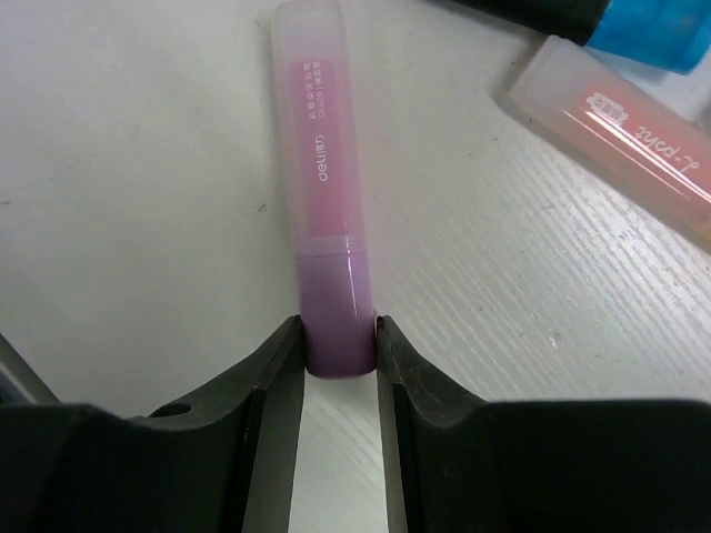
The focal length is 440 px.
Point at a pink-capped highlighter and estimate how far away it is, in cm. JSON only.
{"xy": [317, 122], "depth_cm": 13.0}
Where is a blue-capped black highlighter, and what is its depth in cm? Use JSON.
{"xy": [664, 33], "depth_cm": 12.3}
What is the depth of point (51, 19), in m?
0.157
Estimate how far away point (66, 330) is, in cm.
17.1
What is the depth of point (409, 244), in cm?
15.4
